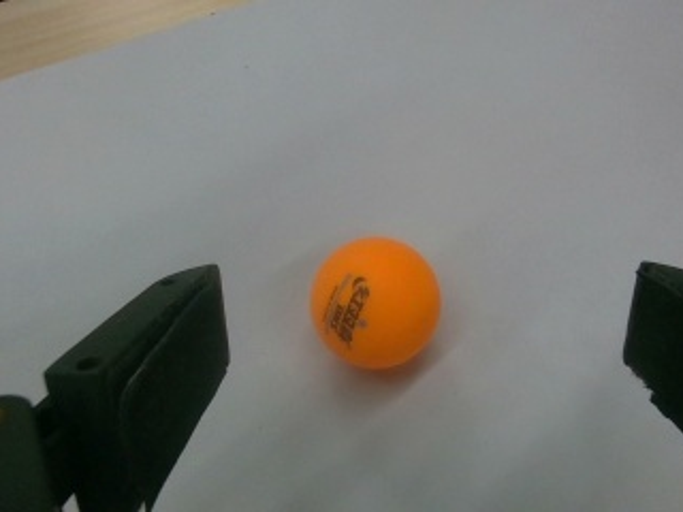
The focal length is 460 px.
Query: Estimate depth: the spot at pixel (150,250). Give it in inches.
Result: Estimated at 6.9 in.
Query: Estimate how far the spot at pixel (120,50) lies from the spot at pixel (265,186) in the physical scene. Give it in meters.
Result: Estimated: 0.113 m.
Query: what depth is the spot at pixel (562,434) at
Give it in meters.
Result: Roughly 0.142 m from the viewpoint.
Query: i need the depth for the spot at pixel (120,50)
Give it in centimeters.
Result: It's about 23.4 cm away.
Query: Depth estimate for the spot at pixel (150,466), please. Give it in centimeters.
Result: Roughly 7.1 cm from the viewpoint.
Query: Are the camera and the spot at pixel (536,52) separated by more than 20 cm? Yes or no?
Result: Yes.
